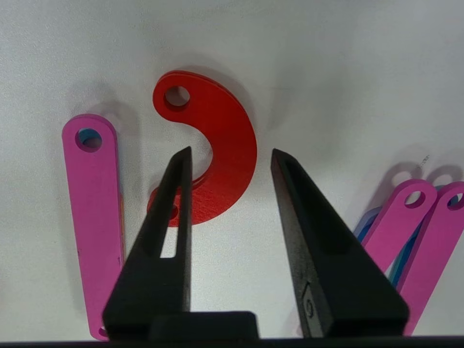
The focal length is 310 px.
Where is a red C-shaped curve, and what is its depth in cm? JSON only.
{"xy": [211, 111], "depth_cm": 12.2}
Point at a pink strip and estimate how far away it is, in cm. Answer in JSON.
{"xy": [91, 163], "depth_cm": 12.4}
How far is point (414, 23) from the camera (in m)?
0.116
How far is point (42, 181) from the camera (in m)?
0.136
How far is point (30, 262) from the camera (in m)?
0.156
